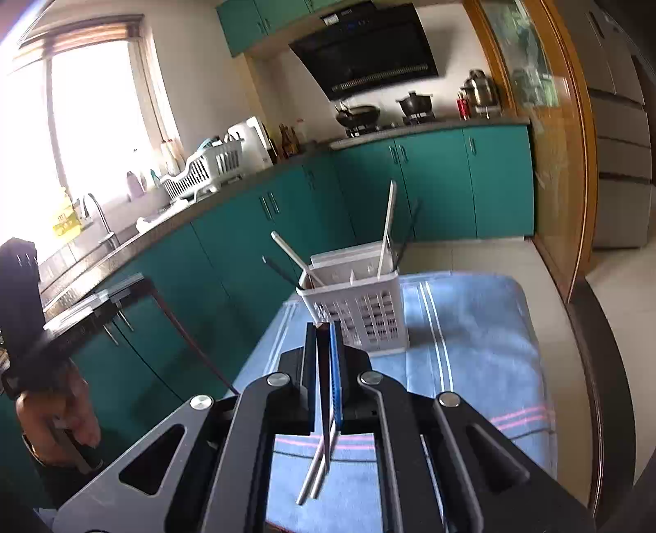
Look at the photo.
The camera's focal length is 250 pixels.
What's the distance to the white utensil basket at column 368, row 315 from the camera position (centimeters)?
36.2
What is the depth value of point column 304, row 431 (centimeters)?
6.9
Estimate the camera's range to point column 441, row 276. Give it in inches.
19.7
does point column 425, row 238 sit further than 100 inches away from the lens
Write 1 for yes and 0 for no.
0
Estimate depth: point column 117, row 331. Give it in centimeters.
47.1
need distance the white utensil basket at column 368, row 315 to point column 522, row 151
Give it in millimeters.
1437
